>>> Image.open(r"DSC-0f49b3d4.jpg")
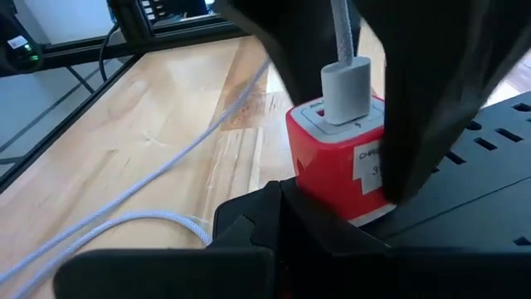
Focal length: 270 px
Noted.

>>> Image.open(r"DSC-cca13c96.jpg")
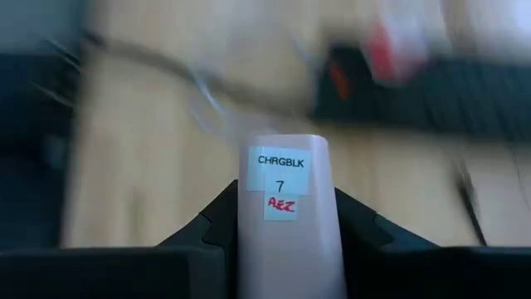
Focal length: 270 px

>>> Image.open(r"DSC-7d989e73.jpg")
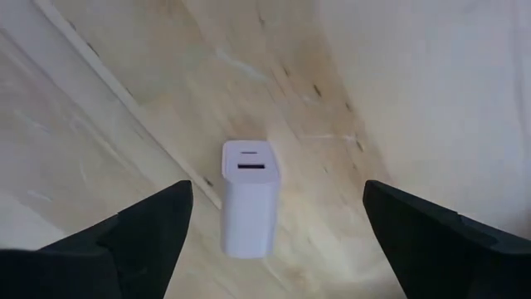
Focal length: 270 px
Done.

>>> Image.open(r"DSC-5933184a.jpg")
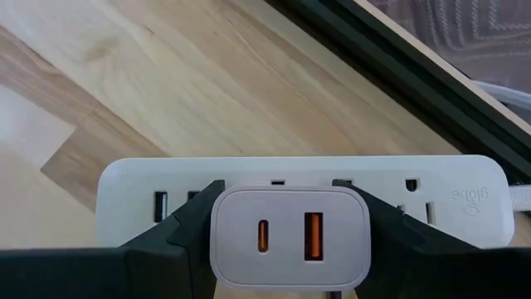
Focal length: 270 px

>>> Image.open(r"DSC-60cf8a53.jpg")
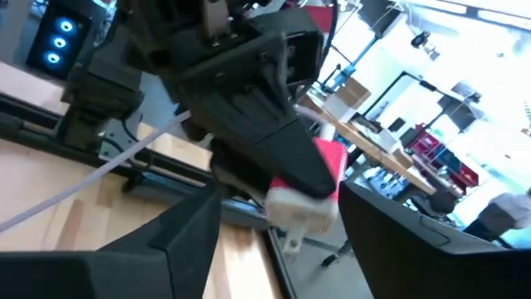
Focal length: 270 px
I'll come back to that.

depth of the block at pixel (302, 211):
11.7 cm.
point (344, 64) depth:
397.4 cm.
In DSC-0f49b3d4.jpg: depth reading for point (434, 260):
3.5 cm.
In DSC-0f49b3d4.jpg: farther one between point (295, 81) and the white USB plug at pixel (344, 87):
Point (295, 81).
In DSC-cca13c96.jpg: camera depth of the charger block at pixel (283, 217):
6.9 cm.
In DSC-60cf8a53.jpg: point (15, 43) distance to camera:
168.5 cm.
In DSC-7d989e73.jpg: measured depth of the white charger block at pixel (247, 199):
12.1 cm.
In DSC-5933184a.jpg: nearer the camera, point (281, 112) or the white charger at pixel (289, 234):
The white charger at pixel (289, 234).
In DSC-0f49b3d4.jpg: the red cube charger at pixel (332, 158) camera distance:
8.1 cm.
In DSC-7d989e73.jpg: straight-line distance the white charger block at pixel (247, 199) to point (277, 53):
7.2 cm.
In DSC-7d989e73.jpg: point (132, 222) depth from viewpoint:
6.8 cm.
